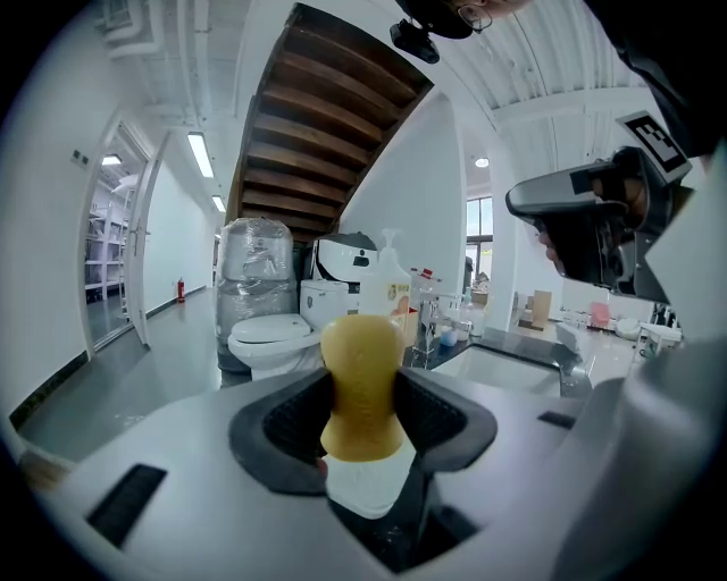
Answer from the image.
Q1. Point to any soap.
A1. x=364, y=382

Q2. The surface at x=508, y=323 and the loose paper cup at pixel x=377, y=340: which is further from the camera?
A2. not in the image

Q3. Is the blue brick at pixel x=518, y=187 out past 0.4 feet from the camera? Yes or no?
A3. no blue brick in view

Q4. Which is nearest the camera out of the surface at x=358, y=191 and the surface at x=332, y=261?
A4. surface at x=332, y=261

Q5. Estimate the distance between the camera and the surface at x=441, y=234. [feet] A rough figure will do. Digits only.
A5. 4

